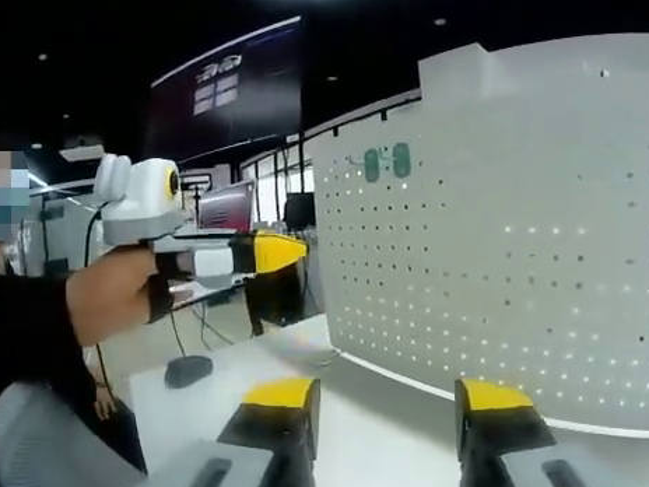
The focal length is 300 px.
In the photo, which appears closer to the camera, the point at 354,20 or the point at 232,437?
the point at 232,437

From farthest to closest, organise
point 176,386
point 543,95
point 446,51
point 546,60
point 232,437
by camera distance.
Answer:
point 446,51 > point 546,60 > point 176,386 > point 543,95 > point 232,437

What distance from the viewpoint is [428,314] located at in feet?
1.133

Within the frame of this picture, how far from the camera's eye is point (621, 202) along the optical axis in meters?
0.153

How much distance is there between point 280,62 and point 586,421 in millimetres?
879

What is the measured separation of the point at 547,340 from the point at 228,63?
899 mm

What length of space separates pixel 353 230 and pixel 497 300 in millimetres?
229

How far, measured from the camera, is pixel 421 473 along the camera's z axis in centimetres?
21.9

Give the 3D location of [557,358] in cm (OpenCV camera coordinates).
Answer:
(23.1, 12.3, 21.6)

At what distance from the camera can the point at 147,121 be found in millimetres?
812

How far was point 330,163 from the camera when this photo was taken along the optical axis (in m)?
0.453

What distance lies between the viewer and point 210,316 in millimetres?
2952

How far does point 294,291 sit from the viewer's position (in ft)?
8.777

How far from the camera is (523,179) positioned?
230mm

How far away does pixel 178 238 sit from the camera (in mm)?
246

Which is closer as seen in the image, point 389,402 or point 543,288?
point 543,288

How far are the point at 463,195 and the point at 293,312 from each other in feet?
8.398

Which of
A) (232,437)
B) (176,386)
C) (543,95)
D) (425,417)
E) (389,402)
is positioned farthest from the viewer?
(176,386)

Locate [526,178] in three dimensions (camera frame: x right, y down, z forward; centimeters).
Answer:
(18.8, -6.3, 22.7)

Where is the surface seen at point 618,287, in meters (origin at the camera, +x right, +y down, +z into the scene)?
(0.256, 0.042, 0.162)

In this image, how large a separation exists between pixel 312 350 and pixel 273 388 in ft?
1.531

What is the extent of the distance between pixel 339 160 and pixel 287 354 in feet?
1.202

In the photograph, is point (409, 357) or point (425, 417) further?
point (409, 357)
